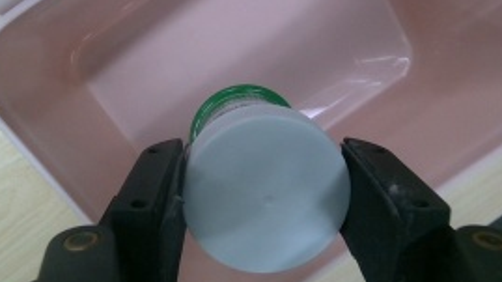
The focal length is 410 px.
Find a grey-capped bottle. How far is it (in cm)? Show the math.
Pixel: (265, 198)
Edges: (185, 178), (349, 178)
Apparent span = 349 - 185 = 164 px
True span: about 3.8 cm
Depth = focal length * true span / apparent span = 410 * 3.8 / 164 = 9.5 cm
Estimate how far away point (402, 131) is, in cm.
24.2
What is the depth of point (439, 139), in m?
0.210
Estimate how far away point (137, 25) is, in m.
0.261
